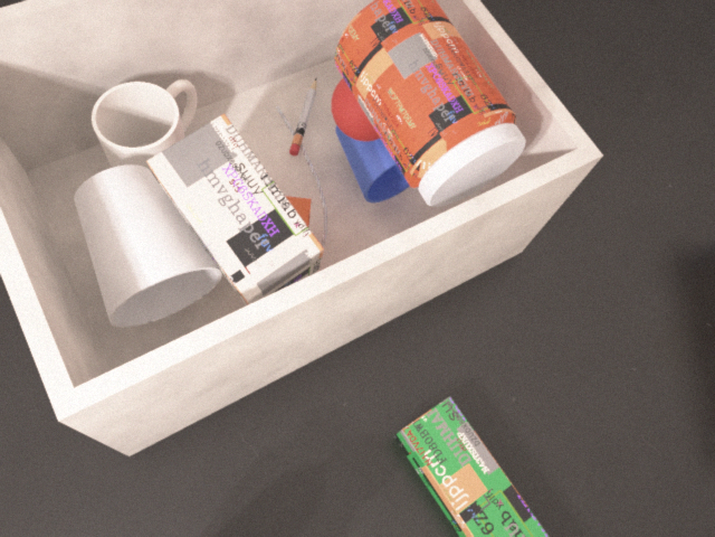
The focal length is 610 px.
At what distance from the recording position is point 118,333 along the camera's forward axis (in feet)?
1.73

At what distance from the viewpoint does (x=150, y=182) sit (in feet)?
1.59

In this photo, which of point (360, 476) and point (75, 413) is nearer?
point (75, 413)

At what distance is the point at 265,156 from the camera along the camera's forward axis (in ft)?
2.02

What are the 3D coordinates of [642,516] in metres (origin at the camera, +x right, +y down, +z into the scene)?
(0.241, 0.209, 0.519)

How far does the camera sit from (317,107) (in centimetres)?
64.4

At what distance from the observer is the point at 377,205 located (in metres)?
0.61

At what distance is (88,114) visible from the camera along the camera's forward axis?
55.8 cm

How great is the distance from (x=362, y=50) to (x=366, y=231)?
0.650ft

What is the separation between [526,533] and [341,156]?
1.250 feet

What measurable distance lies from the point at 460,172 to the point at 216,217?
0.17 meters

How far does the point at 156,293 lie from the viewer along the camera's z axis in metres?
0.52

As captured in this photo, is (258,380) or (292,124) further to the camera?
(292,124)

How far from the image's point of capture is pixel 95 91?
53.8 centimetres

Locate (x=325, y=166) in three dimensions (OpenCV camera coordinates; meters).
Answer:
(-0.032, -0.103, 0.617)

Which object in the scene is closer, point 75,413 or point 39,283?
point 75,413

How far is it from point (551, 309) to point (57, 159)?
49.2 cm
